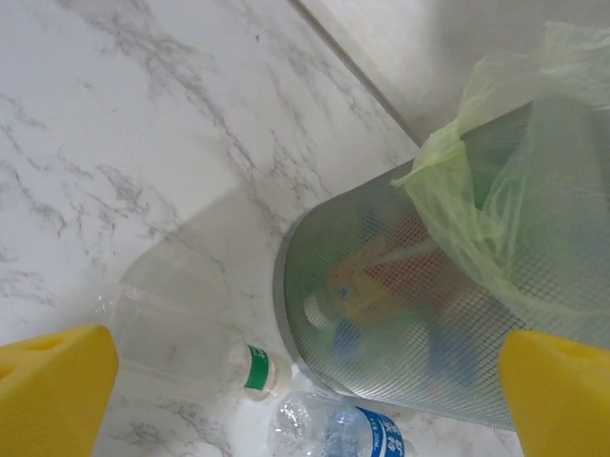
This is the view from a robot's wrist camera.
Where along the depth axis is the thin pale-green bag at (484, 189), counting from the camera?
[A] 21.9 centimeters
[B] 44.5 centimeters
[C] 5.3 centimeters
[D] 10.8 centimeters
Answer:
[A] 21.9 centimeters
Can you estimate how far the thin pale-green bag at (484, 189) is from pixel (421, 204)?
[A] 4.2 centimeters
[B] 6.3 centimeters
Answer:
[A] 4.2 centimeters
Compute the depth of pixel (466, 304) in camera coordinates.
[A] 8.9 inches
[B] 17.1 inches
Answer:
[A] 8.9 inches
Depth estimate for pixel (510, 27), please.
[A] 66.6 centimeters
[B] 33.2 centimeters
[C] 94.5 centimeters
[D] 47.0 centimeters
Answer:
[D] 47.0 centimeters
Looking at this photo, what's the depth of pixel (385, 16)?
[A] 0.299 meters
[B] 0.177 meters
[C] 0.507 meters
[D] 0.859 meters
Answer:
[C] 0.507 meters
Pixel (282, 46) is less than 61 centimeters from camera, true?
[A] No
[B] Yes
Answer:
[B] Yes
